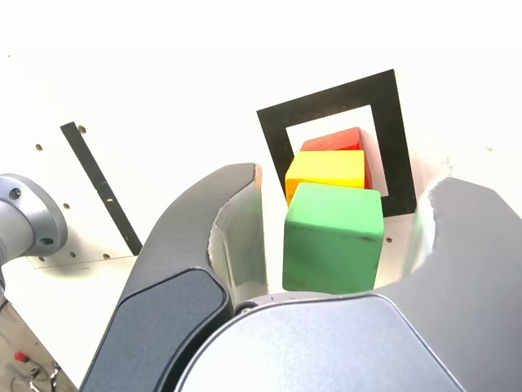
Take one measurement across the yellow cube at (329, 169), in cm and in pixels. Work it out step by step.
True size ≈ 4.4 cm
Edge pixels: (285, 179), (364, 162)
Size in the image = √((364 - 285)² + (179 - 162)²) = 81 px
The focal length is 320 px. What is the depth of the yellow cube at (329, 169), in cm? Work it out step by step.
Depth = focal length × true size / size in the image = 320 × 4.4 / 81 = 17.4 cm
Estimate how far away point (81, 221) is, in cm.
34.9
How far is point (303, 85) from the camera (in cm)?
22.2
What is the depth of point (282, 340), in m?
0.054
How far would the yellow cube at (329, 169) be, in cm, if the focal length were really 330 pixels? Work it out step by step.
Depth = focal length × true size / size in the image = 330 × 4.4 / 81 = 17.9 cm
